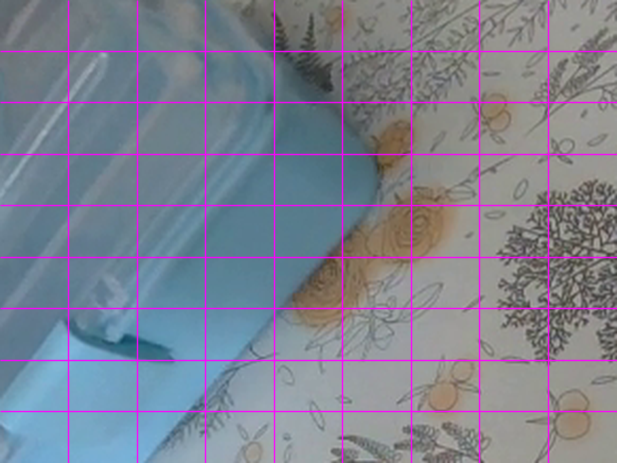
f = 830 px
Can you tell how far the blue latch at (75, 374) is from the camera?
293 mm

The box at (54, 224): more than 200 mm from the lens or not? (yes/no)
Yes

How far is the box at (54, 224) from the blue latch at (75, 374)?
55 mm

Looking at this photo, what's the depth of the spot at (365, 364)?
304 mm

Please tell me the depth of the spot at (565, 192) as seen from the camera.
275 mm

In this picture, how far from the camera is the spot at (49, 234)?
279 mm

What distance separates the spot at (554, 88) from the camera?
292 mm

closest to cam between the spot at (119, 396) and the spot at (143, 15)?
The spot at (143, 15)

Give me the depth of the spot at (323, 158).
302 mm

